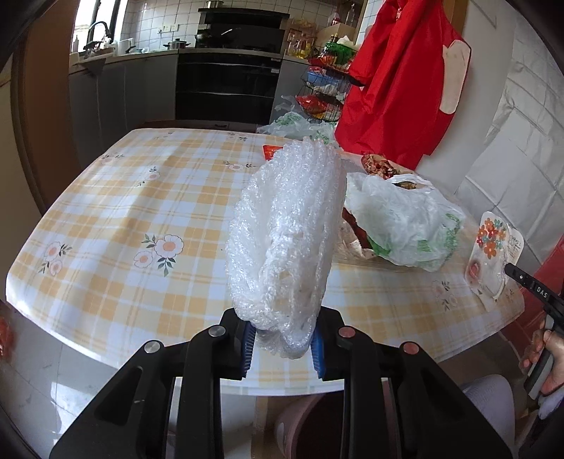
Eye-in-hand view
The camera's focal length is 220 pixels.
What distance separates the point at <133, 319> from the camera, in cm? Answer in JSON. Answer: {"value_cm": 18.0}
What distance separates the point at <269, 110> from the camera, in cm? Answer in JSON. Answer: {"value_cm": 175.0}
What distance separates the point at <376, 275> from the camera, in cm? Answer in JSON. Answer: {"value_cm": 29.3}
